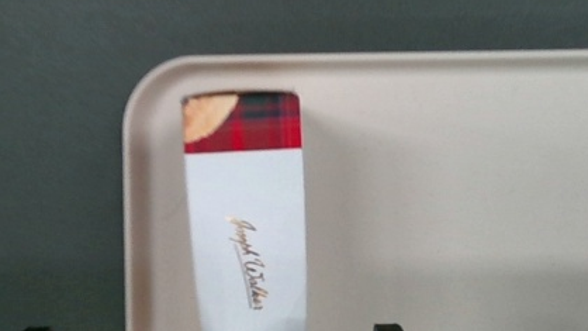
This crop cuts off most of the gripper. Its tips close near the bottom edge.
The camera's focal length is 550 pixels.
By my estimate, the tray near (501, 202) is 24.9 cm from the camera.
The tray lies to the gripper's right.
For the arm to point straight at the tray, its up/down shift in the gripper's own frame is 1.5 cm up.
